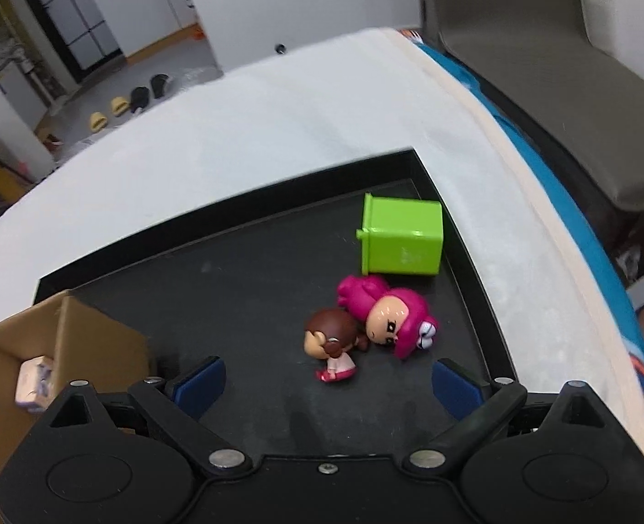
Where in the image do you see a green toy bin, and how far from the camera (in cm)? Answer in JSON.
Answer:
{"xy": [403, 240], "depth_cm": 19.4}

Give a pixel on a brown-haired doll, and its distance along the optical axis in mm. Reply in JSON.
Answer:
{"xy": [334, 338], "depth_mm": 184}

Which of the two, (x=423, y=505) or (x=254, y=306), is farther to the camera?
(x=254, y=306)

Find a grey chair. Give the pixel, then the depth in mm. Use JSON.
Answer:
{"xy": [561, 91], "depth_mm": 341}

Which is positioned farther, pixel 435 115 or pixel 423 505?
pixel 435 115

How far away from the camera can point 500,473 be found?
0.150 ft

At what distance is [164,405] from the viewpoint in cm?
7.2

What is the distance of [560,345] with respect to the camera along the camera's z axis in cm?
17.3

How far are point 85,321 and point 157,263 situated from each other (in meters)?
0.125

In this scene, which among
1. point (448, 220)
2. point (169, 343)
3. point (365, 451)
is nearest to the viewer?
point (365, 451)

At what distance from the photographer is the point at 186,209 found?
0.309m

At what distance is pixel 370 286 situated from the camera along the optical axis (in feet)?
0.652

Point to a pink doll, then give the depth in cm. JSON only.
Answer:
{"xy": [391, 316], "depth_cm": 18.4}

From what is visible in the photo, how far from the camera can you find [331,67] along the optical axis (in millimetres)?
389

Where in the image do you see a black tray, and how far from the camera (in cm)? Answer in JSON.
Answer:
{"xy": [245, 288], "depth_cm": 24.7}

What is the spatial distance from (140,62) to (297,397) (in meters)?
2.568

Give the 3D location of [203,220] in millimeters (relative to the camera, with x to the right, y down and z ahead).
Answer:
(-98, -35, 269)

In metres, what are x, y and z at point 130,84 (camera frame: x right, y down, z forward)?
(-1.176, -1.106, 1.656)

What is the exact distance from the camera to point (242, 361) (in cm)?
21.9

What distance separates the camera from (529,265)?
0.206m

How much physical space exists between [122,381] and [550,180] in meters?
0.352

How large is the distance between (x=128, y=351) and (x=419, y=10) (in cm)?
161.0
